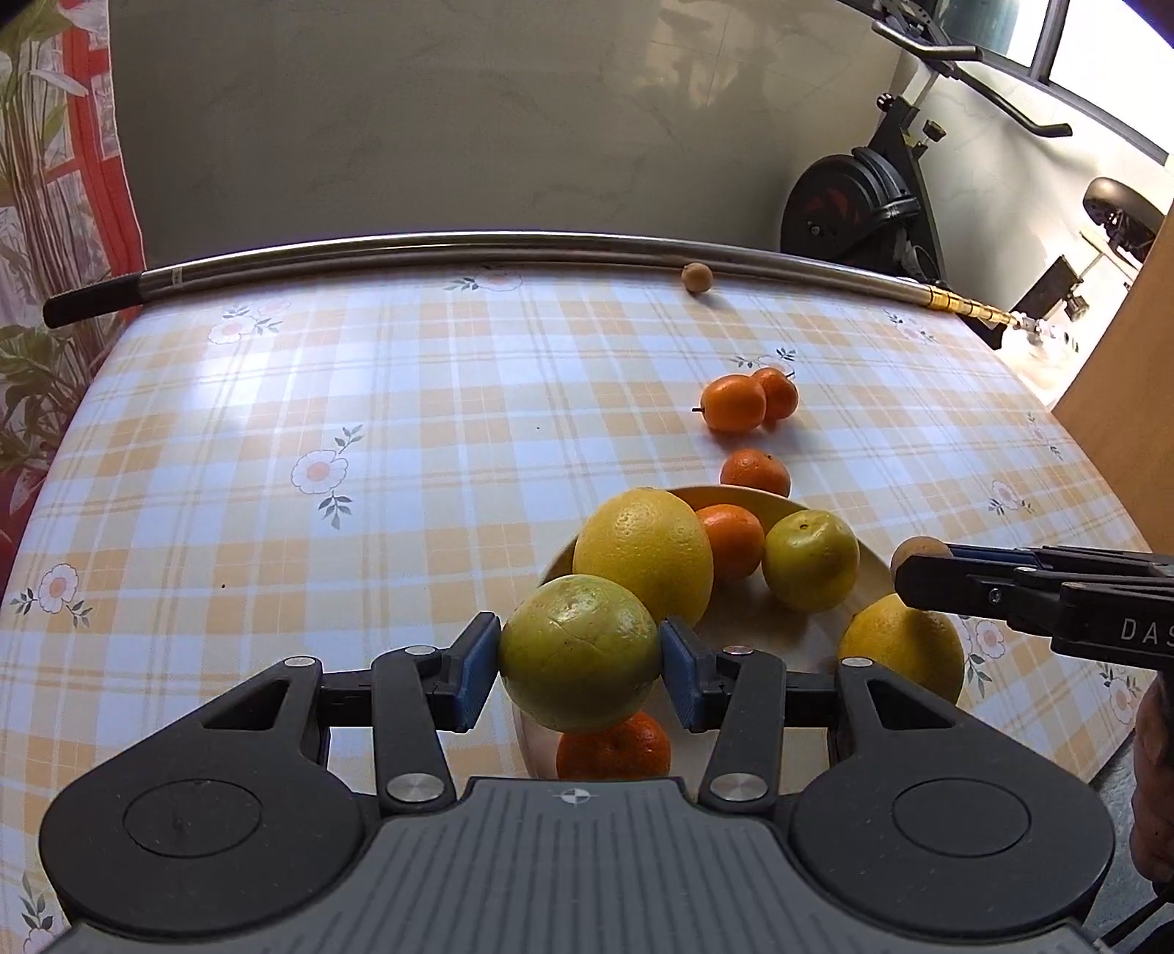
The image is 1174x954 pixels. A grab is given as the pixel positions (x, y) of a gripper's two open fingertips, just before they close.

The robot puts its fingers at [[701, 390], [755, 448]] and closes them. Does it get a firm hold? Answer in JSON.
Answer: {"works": true}

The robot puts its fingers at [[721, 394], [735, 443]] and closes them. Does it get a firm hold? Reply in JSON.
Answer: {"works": true}

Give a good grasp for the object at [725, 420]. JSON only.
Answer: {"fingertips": [[671, 391], [784, 446]]}

